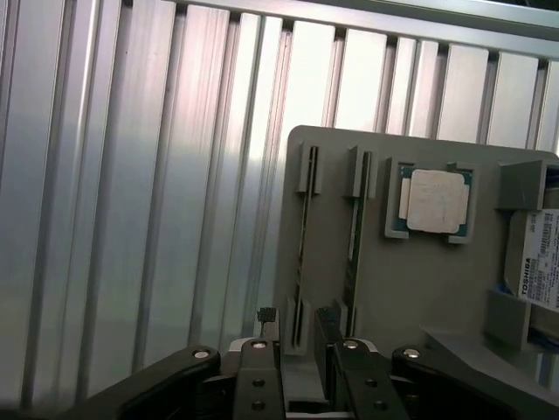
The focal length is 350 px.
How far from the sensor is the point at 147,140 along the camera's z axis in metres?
0.254

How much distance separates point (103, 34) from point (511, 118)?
1.036 ft

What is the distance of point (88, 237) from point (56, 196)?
3.9cm

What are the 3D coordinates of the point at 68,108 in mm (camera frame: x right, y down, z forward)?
(-155, -78, 252)

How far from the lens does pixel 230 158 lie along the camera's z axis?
0.841 ft

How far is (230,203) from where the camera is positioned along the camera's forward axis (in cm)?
25.7

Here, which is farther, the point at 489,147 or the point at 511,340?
the point at 489,147

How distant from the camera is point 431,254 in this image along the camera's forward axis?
0.254 meters

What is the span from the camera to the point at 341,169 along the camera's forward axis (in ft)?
0.824

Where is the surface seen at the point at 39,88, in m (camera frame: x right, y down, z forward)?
(-0.176, -0.093, 0.251)

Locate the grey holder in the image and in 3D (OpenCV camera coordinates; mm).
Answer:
(410, 293), at (98, 59, 255)

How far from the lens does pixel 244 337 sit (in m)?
0.258

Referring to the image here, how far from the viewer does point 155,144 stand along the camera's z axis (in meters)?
0.254

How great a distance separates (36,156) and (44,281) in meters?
0.093

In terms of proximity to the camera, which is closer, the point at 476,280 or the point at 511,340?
the point at 511,340

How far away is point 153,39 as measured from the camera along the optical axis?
9.96 inches

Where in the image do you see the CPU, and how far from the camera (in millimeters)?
(436, 199), 241 millimeters
